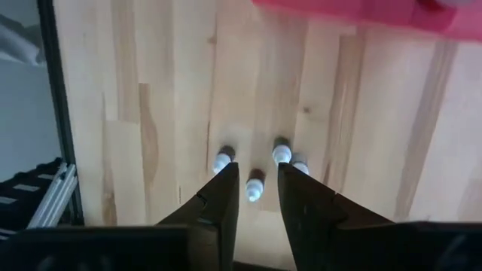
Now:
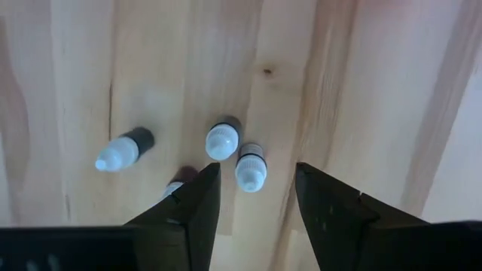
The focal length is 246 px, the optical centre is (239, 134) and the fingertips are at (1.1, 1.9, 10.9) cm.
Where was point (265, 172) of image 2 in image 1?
[308, 172]
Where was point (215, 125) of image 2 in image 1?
[276, 145]
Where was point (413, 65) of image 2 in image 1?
[401, 102]
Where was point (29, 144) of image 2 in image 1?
[158, 159]
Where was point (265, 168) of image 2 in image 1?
[307, 169]
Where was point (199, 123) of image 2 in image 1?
[264, 143]
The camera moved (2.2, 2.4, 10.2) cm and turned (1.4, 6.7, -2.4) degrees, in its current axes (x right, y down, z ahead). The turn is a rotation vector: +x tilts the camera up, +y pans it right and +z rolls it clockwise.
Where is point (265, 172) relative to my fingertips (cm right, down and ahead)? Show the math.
Match in image 1: (308, 172)
Lens distortion: small, but the parallax is too slight for a reliable depth
Depth ~ 13.7 cm
Right of the camera = (x - centre x) * depth / focal length = (265 - 239) * 13.7 / 246 = 1.4 cm
Down from the camera = (y - centre y) * depth / focal length = (172 - 134) * 13.7 / 246 = 2.1 cm
Offset = (right, down, depth) - fingertips = (1.4, 2.1, 13.7) - (1.1, 1.9, 10.9) = (0.3, 0.2, 2.8) cm
Is that point where the fingertips would close? no
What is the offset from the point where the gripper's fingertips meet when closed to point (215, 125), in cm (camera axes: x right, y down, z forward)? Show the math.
Match in image 1: (276, 145)
Lens distortion: small
Corrected for the turn = (276, 145) rotated by (-1.4, -6.7, 2.4) degrees = (246, 152)
Parallax in x = 246 - 215 = 31 px
Pixels from centre = 246 - 239 = 7 px
Depth = (focal length * move right - pixels from centre * move ahead) / parallax = (246 * 2.2 - 7 * 10.2) / 31 = (541.2 - 71.4) / 31 = 469.8 / 31 = 15.2 cm
Right of the camera = (x - centre x) * depth / focal length = (215 - 239) * 15.2 / 246 = -1.5 cm
Down from the camera = (y - centre y) * depth / focal length = (125 - 134) * 15.2 / 246 = -0.6 cm
Offset = (right, down, depth) - fingertips = (-1.5, -0.6, 15.2) - (1.1, 1.9, 10.9) = (-2.6, -2.5, 4.3) cm
Is that point where the fingertips would close? no
